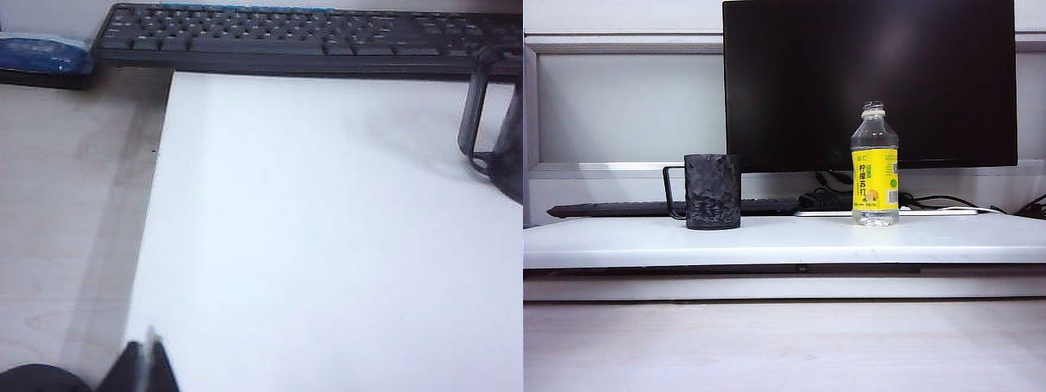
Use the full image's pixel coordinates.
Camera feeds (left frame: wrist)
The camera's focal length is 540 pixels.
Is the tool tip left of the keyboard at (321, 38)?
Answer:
Yes.
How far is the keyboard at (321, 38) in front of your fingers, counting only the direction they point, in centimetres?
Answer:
The keyboard at (321, 38) is 38.9 cm ahead.
